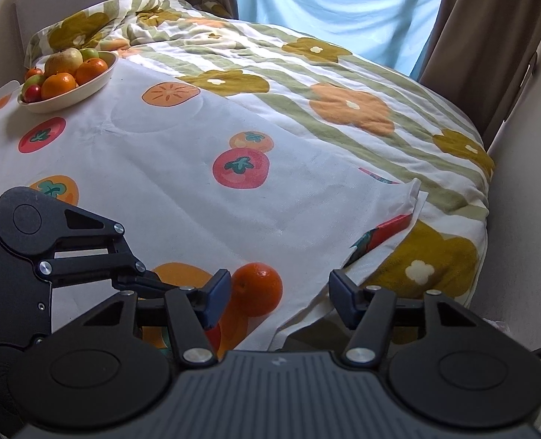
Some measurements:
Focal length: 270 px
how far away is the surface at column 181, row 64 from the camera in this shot Approx. 84.3cm
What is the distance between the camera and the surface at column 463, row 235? Approx. 45.6cm
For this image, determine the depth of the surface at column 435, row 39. Approx. 94.9cm
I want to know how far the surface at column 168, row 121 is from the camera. Approx. 31.7cm
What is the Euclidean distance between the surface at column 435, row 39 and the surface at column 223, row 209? Approx. 138.9cm
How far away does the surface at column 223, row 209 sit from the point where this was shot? Approx. 24.6cm
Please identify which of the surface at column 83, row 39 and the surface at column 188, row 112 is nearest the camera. The surface at column 188, row 112
